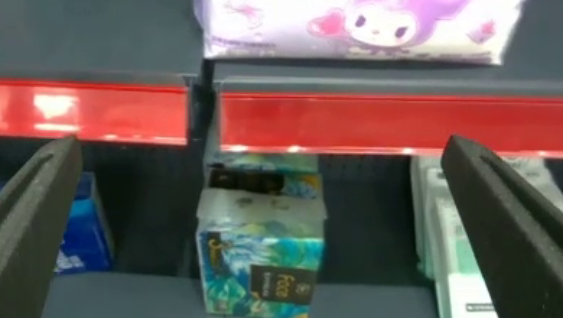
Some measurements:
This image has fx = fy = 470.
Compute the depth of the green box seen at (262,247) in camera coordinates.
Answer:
approx. 0.503 metres
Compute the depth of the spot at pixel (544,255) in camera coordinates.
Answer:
approx. 0.089 metres
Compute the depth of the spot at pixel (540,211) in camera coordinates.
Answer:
approx. 0.100 metres
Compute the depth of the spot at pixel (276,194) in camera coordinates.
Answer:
approx. 0.517 metres
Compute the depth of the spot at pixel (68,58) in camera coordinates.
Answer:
approx. 0.314 metres
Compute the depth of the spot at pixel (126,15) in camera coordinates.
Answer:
approx. 0.360 metres
